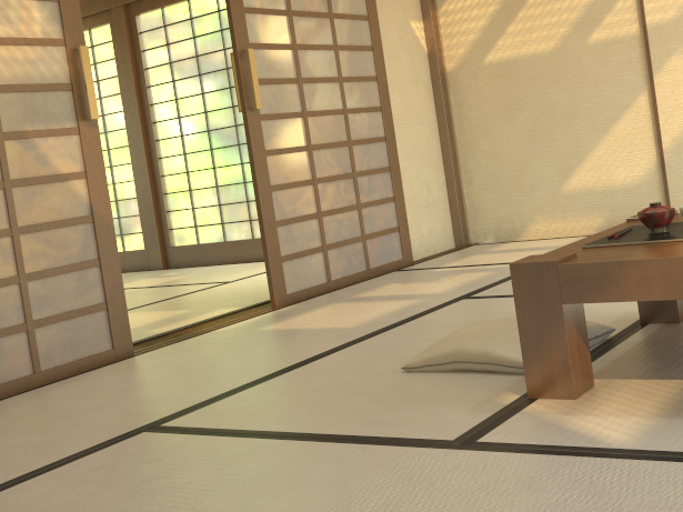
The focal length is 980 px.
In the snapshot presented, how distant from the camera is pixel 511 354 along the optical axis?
9.25 feet

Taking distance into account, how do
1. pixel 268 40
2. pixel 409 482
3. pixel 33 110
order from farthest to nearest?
pixel 268 40, pixel 33 110, pixel 409 482

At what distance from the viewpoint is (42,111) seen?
12.7 feet

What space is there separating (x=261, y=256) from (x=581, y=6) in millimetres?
3136

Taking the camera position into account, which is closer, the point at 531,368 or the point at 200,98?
the point at 531,368

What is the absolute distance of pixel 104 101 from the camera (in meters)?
8.49

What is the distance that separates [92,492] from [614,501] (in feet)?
3.90

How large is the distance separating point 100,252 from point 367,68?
2289mm

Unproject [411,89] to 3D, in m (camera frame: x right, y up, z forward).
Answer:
(0.45, 1.07, 6.29)

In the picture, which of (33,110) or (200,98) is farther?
(200,98)

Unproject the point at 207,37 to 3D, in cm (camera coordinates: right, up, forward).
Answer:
(-106, 173, 771)

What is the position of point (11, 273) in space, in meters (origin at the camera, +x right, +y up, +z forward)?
(-1.23, -0.06, 3.72)

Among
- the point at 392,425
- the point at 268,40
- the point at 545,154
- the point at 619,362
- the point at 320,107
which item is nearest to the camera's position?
the point at 392,425

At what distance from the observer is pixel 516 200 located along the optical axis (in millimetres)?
6396

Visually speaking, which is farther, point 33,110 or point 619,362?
point 33,110

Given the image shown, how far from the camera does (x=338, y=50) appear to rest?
5.48 meters

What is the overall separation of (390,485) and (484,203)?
466cm

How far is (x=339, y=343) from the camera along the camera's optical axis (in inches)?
145

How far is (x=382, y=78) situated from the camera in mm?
5825

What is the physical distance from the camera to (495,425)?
2.33 meters

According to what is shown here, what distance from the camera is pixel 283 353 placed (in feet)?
12.0

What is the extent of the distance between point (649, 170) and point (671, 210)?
3376mm

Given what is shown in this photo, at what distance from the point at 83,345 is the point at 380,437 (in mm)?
1939
